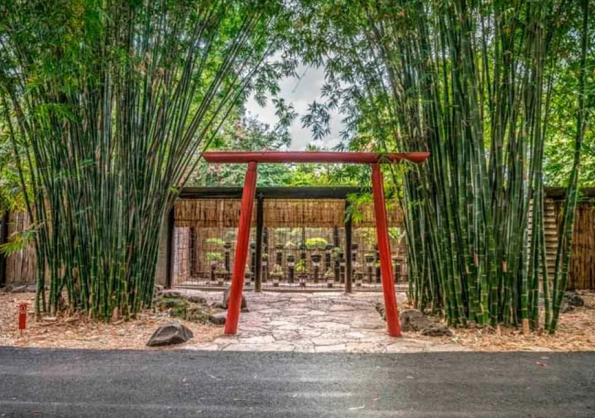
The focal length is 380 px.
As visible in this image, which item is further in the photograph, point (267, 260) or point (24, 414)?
point (267, 260)

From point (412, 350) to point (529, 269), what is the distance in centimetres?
111

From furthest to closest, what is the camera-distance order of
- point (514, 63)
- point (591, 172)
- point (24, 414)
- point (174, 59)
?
point (591, 172), point (174, 59), point (514, 63), point (24, 414)

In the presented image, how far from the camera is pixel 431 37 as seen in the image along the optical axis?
312 centimetres

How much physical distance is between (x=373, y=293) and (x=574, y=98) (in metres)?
3.48

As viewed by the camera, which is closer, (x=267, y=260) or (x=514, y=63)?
(x=514, y=63)

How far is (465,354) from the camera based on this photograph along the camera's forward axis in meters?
2.41

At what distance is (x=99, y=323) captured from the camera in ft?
10.5

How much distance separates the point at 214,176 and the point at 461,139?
5929mm

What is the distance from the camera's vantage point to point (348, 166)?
11.6 ft

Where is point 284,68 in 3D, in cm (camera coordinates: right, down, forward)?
(-13, -141, 382)

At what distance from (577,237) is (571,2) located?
3770 millimetres

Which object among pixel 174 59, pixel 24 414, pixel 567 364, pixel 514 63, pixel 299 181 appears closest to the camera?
pixel 24 414

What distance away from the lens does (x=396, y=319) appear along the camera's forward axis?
2.96 meters

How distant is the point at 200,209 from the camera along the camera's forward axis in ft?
18.5

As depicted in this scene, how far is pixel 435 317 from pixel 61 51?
3581mm

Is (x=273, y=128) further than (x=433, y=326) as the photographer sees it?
Yes

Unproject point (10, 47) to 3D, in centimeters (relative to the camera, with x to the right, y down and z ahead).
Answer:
(-219, -123, 294)

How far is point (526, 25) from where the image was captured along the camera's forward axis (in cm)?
265

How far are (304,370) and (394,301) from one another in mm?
1078

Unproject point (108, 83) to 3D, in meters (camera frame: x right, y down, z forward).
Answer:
(-1.53, -1.02, 3.12)

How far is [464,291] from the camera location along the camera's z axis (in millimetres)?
3042

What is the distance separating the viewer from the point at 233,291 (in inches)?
118
